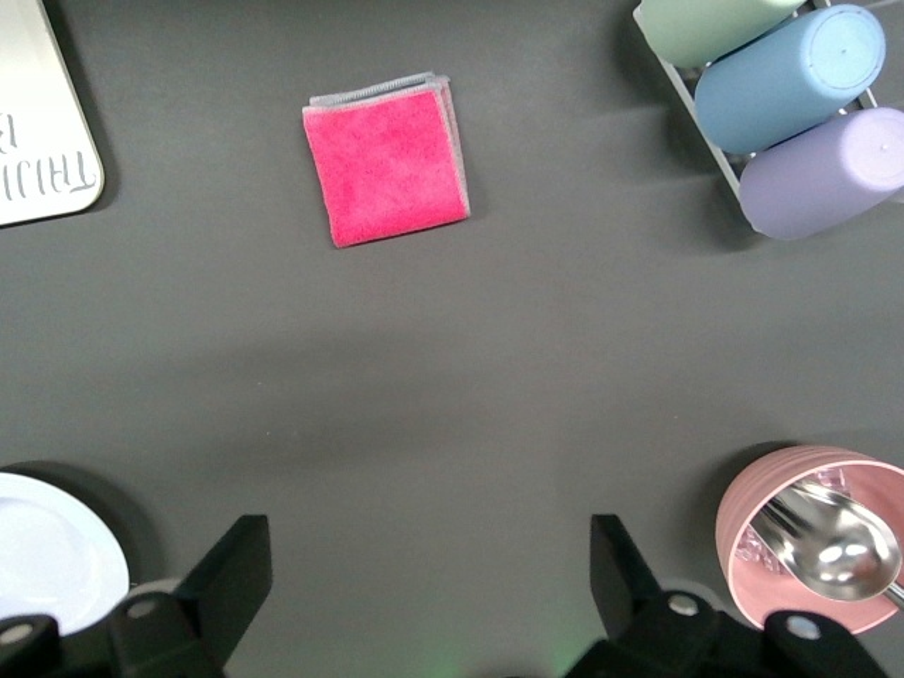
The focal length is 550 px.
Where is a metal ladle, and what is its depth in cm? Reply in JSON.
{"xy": [839, 550], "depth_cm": 52.6}
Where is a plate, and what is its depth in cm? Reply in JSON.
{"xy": [64, 571], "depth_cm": 56.9}
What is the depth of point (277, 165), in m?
0.471
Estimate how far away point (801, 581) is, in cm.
53.2
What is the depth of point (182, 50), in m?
0.444
